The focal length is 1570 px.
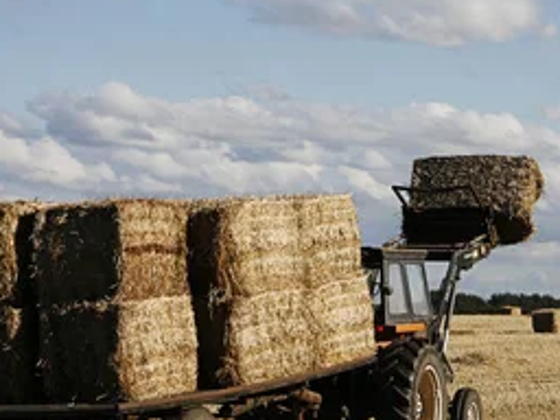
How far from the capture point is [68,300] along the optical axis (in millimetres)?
11811

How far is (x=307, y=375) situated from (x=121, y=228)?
7.82 ft

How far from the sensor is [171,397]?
11.8 m

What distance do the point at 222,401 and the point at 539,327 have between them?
1174 inches

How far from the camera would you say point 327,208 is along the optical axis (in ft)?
44.9

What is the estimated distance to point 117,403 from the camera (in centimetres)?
1125

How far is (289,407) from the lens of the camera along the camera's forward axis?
1353 cm

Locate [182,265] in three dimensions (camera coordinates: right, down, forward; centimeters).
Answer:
(-76, 44, 1228)

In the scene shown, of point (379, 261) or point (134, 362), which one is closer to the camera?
point (134, 362)

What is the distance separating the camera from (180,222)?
40.3 feet

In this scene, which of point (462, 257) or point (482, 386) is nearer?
point (462, 257)

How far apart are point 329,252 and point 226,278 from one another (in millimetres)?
1536

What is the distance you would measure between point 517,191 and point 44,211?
7885mm

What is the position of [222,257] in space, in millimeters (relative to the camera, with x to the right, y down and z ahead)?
(-454, 370, 12358)

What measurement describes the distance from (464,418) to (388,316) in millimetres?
1364

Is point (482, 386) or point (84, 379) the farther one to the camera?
point (482, 386)

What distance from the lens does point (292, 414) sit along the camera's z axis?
1370cm

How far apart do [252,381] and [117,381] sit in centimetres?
142

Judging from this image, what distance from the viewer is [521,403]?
1969 cm

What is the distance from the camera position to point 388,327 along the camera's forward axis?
590 inches

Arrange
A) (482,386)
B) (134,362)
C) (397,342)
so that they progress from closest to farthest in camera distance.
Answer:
(134,362), (397,342), (482,386)

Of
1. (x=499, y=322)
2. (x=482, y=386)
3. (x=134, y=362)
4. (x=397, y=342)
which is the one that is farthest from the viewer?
(x=499, y=322)

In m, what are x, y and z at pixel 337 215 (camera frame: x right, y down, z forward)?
(0.51, 0.05, 13.84)
